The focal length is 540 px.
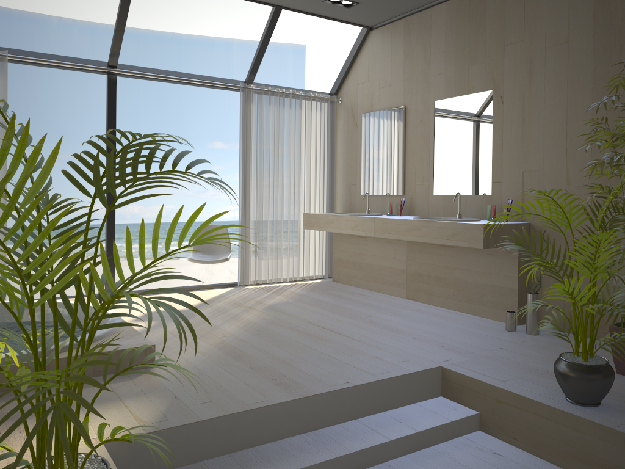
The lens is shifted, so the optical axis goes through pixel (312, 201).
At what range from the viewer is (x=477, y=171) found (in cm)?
456

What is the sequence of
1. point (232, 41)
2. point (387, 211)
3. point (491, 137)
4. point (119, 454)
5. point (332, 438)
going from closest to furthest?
point (119, 454), point (332, 438), point (491, 137), point (387, 211), point (232, 41)

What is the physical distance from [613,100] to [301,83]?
1398 centimetres

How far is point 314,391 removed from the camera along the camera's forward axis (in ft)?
8.71

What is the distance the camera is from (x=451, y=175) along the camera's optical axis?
4.80m

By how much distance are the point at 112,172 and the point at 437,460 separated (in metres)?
2.01

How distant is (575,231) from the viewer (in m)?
3.82

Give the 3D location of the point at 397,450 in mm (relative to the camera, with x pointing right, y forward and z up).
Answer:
(396, 2529, -1162)

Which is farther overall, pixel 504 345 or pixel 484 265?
pixel 484 265

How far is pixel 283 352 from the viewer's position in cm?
330

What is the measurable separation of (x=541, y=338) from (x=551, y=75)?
1900mm

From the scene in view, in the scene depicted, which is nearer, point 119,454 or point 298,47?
point 119,454

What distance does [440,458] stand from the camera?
2535mm

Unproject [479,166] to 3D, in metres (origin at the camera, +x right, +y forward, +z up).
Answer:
(1.40, 4.54, 0.30)

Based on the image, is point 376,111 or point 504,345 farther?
point 376,111

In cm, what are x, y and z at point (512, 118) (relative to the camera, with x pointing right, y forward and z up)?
(158, 427, 66)

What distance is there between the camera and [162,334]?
3.69 metres

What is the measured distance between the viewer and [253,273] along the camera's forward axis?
18.5 feet

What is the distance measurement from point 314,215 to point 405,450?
331 cm

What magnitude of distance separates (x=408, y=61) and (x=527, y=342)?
288 centimetres

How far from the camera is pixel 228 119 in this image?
15801 millimetres

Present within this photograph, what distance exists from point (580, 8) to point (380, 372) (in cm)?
288

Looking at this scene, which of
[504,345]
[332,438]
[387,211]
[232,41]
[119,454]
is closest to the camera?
[119,454]
